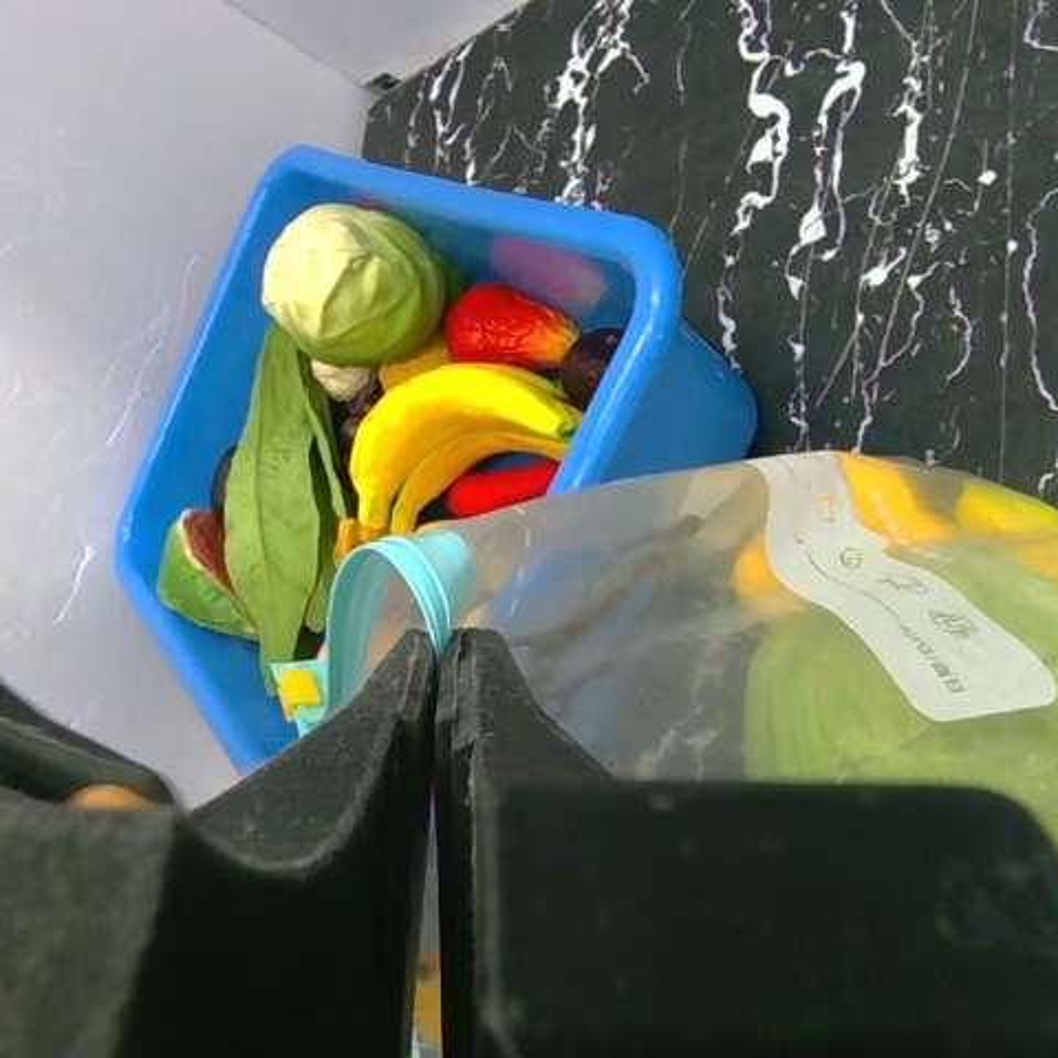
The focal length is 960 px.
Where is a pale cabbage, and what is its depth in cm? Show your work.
Location: (355, 285)
Opposite edges: (298, 218), (408, 356)
Apparent size = sqrt((408 - 298)^2 + (356 - 218)^2) = 176 px
Real size: about 9.2 cm
Depth = focal length * real size / apparent size = 960 * 9.2 / 176 = 50.2 cm
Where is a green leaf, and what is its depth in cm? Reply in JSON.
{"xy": [278, 497], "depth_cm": 55.2}
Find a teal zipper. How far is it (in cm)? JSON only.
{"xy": [408, 578], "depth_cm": 15.1}
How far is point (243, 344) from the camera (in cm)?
64.4
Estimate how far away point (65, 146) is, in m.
0.659
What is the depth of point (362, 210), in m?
0.522
